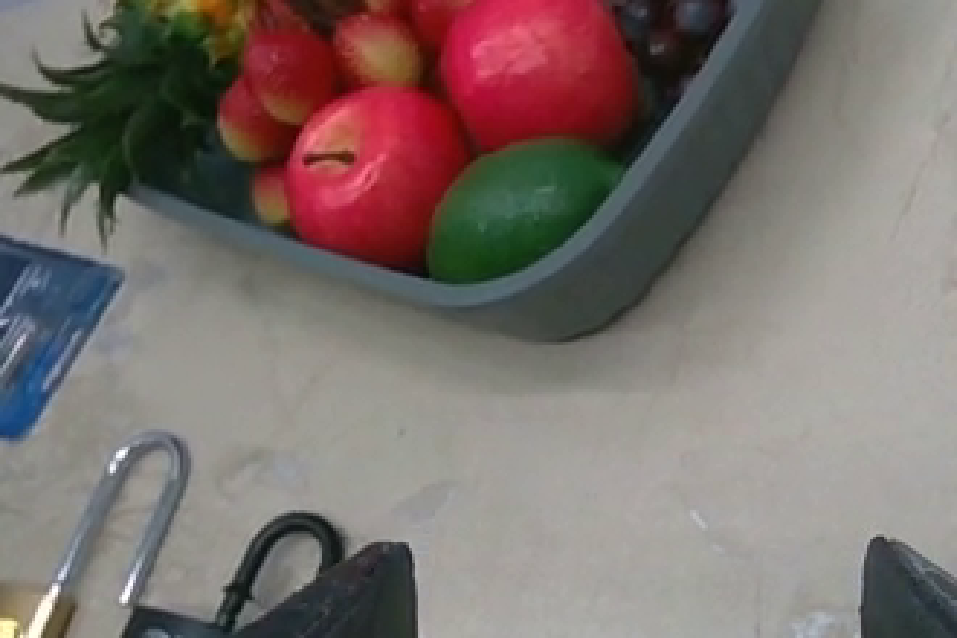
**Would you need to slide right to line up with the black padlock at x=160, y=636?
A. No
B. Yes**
A

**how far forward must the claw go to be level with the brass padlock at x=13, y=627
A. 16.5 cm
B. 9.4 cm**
A

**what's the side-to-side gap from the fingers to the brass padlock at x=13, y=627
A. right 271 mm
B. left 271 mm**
B

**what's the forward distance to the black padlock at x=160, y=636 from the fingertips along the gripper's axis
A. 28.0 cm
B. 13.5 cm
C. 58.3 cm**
B

